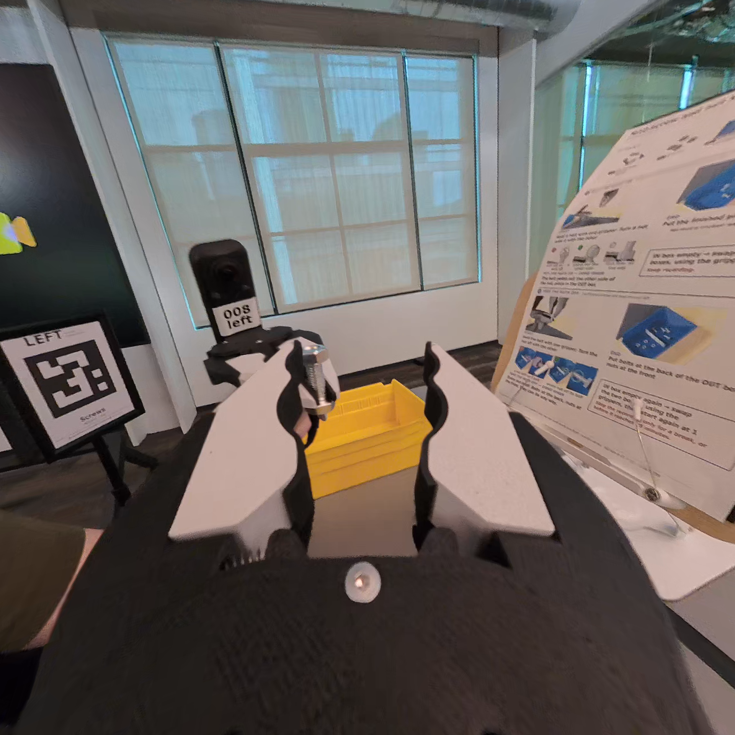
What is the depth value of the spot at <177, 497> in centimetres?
7
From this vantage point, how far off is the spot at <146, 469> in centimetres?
202
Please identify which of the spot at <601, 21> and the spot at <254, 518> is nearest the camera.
spot at <254, 518>
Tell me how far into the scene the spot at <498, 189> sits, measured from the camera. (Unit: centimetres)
320
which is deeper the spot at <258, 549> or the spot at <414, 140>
spot at <414, 140>
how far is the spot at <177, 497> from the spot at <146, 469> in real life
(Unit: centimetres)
249
